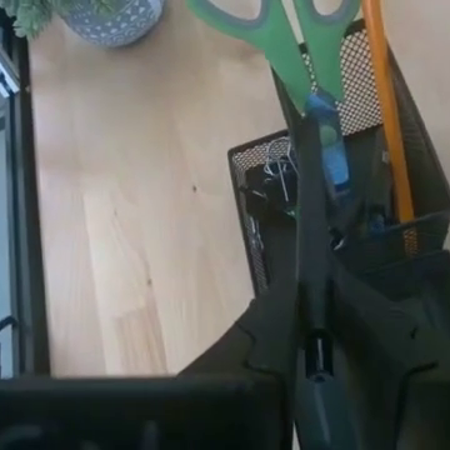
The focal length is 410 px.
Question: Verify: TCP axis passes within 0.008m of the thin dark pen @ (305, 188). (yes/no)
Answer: no

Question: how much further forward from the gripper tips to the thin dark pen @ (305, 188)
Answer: 3.5cm

